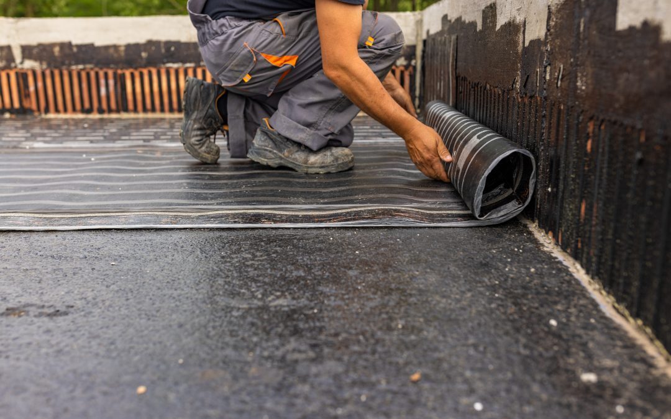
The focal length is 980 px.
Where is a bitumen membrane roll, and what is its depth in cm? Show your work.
Location: (484, 165)
Opposite edges: (431, 102), (521, 210)
Span in the image = √((521 − 431)² + (210 − 102)²) = 141 px
Actual span ≈ 37.2 cm
Depth = focal length × actual span ÷ span in the image = 980 × 37.2 ÷ 141 = 258.6 cm
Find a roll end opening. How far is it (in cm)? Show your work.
Location: (508, 185)
Opposite edges: (484, 218), (529, 156)
Span in the image = √((529 − 484)² + (218 − 156)²) = 77 px
Actual span ≈ 20.3 cm
Depth = focal length × actual span ÷ span in the image = 980 × 20.3 ÷ 77 = 258.4 cm
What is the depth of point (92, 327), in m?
2.003
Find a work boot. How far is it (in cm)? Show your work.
Location: (298, 155)
Opposite edges: (251, 145), (353, 164)
Span in the image = √((353 − 251)² + (164 − 145)²) = 104 px
Actual span ≈ 32.8 cm
Depth = focal length × actual span ÷ span in the image = 980 × 32.8 ÷ 104 = 309.1 cm
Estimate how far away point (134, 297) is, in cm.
211.3
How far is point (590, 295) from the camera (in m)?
2.069
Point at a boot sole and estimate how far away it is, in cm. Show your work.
Location: (282, 161)
Opposite edges: (246, 154), (353, 166)
Span in the image = √((353 − 246)² + (166 − 154)²) = 108 px
Actual span ≈ 33.9 cm
Depth = focal length × actual span ÷ span in the image = 980 × 33.9 ÷ 108 = 307.6 cm
